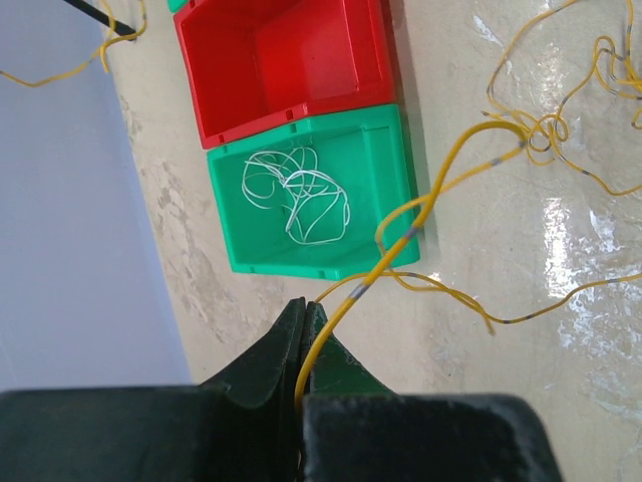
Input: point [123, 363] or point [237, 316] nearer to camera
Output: point [237, 316]
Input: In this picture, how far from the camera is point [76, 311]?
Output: about 63 centimetres
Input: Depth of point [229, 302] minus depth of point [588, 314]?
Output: about 30 centimetres
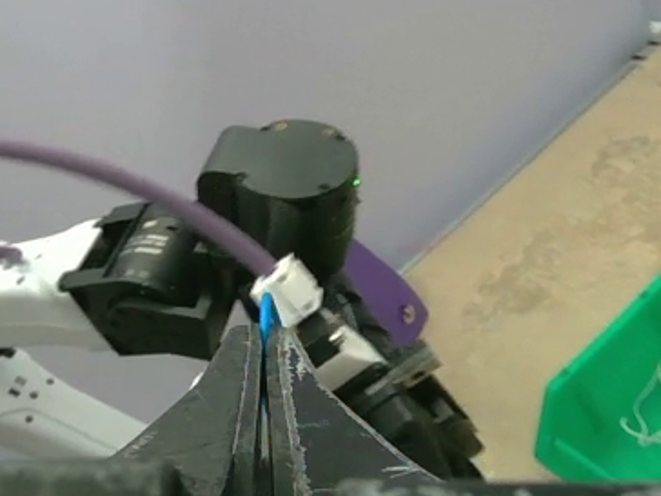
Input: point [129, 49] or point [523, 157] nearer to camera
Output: point [129, 49]
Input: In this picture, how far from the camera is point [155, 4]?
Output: about 71 centimetres
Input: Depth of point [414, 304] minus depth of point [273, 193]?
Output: about 50 centimetres
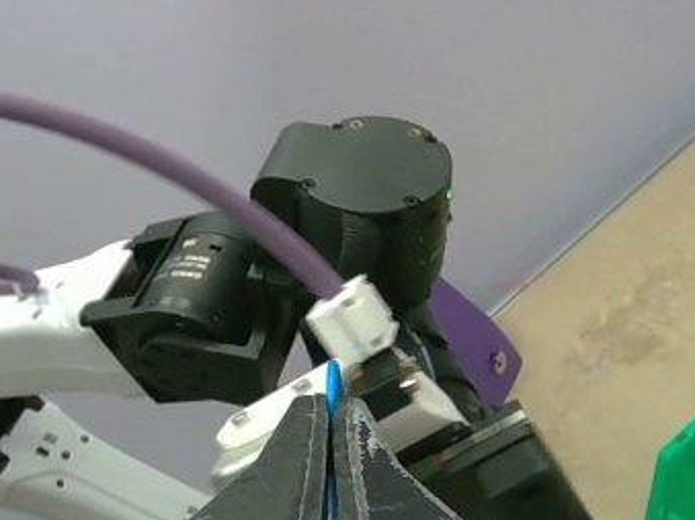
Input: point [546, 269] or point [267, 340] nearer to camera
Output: point [267, 340]
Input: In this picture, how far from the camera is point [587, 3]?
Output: about 85 centimetres
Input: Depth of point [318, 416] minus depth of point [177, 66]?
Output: about -59 centimetres
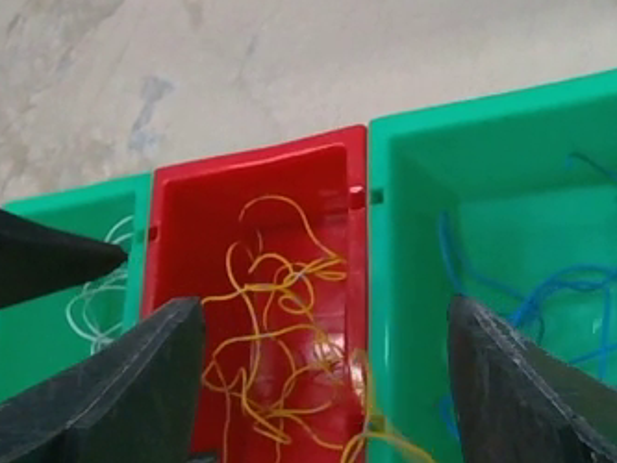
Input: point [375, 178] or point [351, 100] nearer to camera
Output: point [375, 178]
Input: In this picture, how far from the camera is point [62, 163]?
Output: about 54 centimetres
